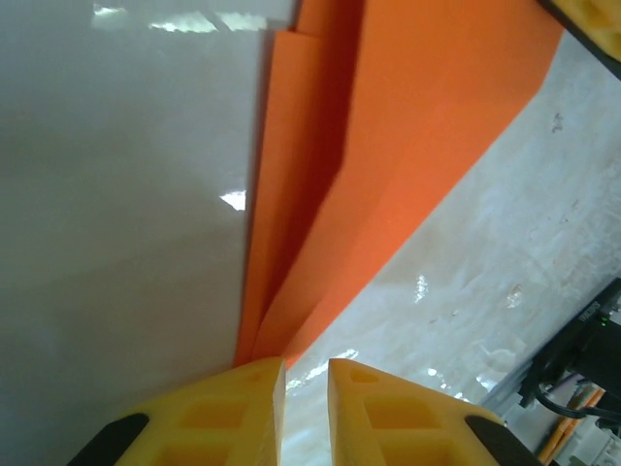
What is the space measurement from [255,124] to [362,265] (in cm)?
5.1

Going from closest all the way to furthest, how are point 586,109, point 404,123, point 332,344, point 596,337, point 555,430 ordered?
point 404,123, point 332,344, point 586,109, point 596,337, point 555,430

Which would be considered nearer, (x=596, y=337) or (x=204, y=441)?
(x=204, y=441)

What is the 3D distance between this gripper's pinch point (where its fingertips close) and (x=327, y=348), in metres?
0.017

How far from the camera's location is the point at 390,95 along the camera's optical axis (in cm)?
7.9

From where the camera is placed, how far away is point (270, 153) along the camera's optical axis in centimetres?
6.8

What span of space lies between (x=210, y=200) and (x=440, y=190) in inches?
2.74

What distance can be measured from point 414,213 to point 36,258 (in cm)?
8.6

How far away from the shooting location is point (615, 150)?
19.9 cm

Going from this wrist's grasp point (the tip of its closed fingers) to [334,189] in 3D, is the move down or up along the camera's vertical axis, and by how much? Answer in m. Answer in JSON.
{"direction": "up", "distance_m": 0.044}

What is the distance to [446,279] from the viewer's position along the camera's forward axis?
139mm

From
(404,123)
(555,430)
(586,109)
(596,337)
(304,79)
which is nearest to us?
(304,79)

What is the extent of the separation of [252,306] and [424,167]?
0.055 meters

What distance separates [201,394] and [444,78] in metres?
0.085

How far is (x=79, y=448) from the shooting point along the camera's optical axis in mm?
71

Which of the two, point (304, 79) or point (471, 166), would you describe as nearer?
point (304, 79)

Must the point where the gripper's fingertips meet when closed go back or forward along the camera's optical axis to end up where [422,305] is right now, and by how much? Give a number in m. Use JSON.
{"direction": "forward", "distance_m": 0.042}

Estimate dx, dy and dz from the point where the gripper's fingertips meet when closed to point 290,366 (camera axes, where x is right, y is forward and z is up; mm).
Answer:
(-4, 7, 0)

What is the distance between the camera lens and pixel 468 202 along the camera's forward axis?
0.403 ft

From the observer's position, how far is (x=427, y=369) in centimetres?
16.9

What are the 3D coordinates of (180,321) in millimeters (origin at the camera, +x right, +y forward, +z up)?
(-23, 72, -16)

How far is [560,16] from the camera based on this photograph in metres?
0.092

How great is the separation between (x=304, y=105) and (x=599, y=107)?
0.154m

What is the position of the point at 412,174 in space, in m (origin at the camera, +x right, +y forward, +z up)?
(0.027, 0.096, 0.016)

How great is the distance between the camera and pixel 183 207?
0.062m

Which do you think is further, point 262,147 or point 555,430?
point 555,430

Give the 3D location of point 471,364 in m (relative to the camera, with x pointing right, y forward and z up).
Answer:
(0.092, 0.208, -0.070)
